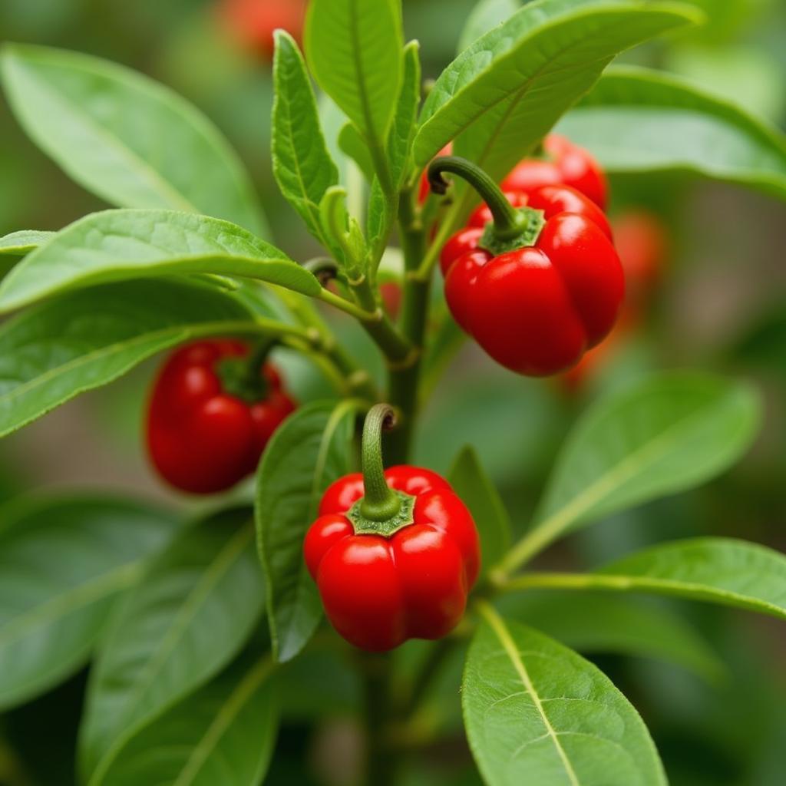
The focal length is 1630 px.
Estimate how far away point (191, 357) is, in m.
0.31
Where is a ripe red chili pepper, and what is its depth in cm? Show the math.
Location: (391, 550)
Edge pixels: (377, 406), (400, 642)
Size in the image = sqrt((400 - 377)**2 + (642 - 406)**2) = 237 px
True size ~ 3.8 cm
Depth = focal length * true size / size in the image = 1630 * 3.8 / 237 = 26.1 cm
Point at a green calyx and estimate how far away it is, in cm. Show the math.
Location: (374, 484)
Edge pixels: (374, 405), (381, 534)
Size in the image = sqrt((381 - 374)**2 + (534 - 405)**2) = 129 px
True size ~ 2.1 cm
Depth = focal length * true size / size in the image = 1630 * 2.1 / 129 = 26.5 cm
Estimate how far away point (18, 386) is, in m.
0.27
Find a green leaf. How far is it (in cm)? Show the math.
Location: (295, 513)
Edge pixels: (276, 658), (315, 401)
Size in the image = sqrt((315 - 276)**2 + (658 - 401)**2) = 260 px
True size ~ 4.4 cm
Depth = focal length * true size / size in the image = 1630 * 4.4 / 260 = 27.6 cm
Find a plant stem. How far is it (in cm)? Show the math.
Location: (410, 330)
Edge pixels: (402, 462), (412, 196)
Size in the image = sqrt((412 - 402)**2 + (462 - 196)**2) = 266 px
True size ~ 4.7 cm
Depth = focal length * true size / size in the image = 1630 * 4.7 / 266 = 28.8 cm
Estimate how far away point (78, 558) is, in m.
0.36
